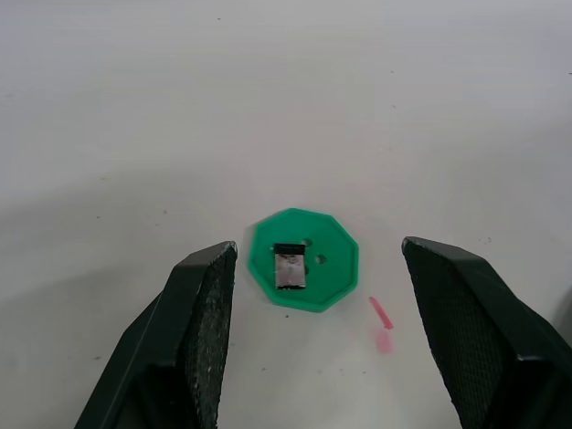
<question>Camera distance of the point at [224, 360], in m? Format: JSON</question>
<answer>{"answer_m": 0.081}</answer>
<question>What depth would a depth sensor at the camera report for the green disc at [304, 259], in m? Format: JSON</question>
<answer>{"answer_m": 0.147}</answer>
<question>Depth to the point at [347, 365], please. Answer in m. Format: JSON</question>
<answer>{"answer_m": 0.124}</answer>
